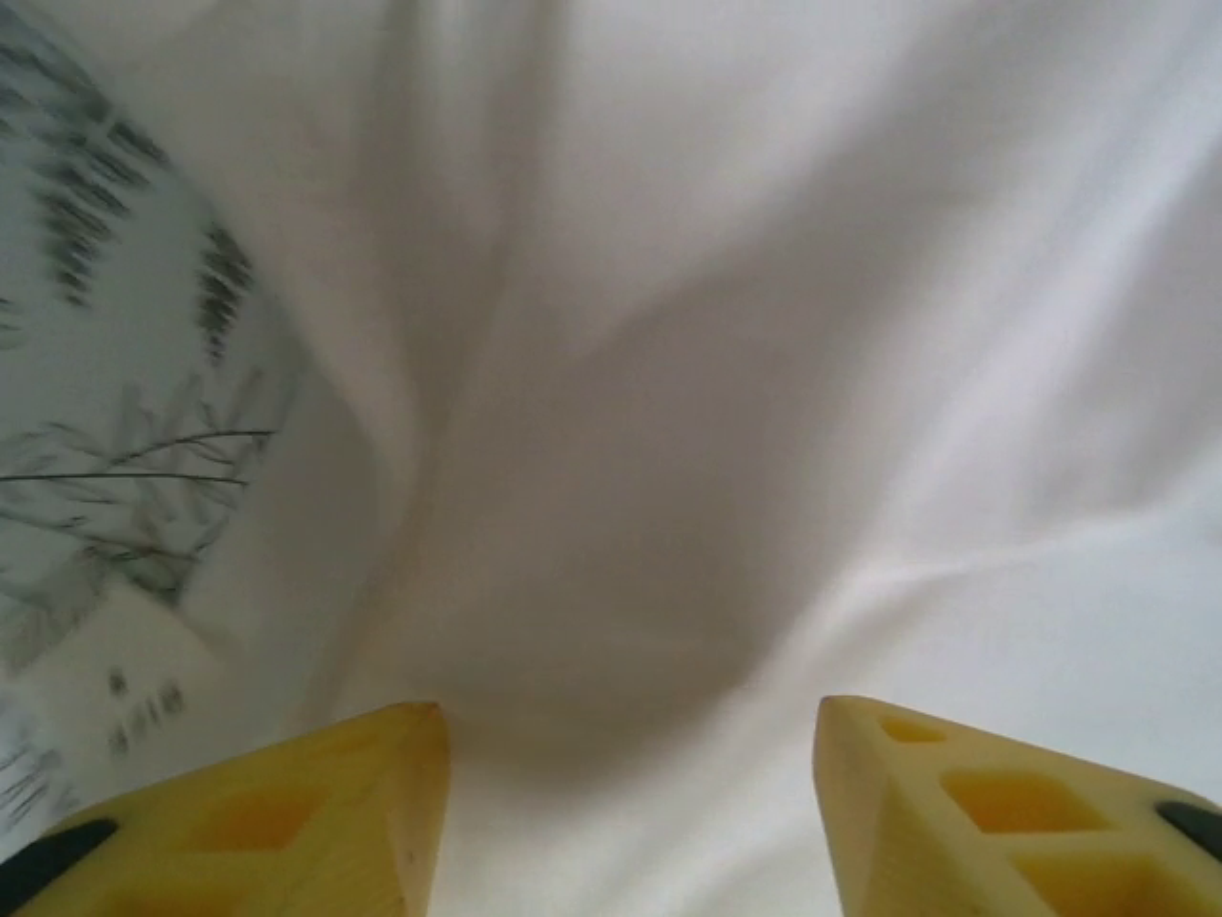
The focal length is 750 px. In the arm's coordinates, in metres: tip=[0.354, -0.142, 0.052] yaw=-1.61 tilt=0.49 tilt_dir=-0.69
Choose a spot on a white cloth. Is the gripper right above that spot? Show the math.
White cloth: at (766, 342)
Spot straight below the gripper: (570, 654)
Offset right in the image ≈ 0.036 m
Offset up in the image ≈ 0.051 m
Image right, in the arm's axes = (cos(yaw), sin(yaw)) = (cos(-1.61), sin(-1.61)) = (-0.039, -0.999)
Image up, in the arm's axes = (-sin(yaw), cos(yaw)) = (0.999, -0.039)
Move = offset right × image right + offset up × image up = 0.036 × (-0.039, -0.999) + 0.051 × (0.999, -0.039) = (0.050, -0.038) m
Target = tip + move = (0.354, -0.142) + (0.050, -0.038) = (0.404, -0.180) m
Length of the move = √(0.050² + (-0.038)²) = 0.063 m
Lined up (within 0.02 m)? 0.063 ≥ 0.02, so no
